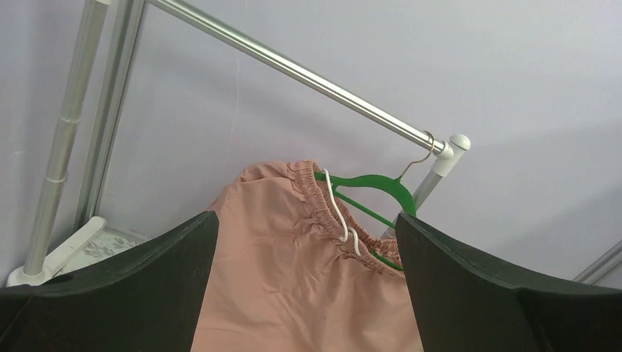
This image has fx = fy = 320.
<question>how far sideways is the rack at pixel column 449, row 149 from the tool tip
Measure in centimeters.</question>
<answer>19.7 cm right</answer>
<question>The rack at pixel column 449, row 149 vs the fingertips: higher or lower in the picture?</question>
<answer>Higher</answer>
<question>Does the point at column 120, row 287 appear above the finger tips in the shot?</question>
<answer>No</answer>
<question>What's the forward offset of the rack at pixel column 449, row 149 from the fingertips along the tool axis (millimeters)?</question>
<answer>Approximately 236 mm</answer>
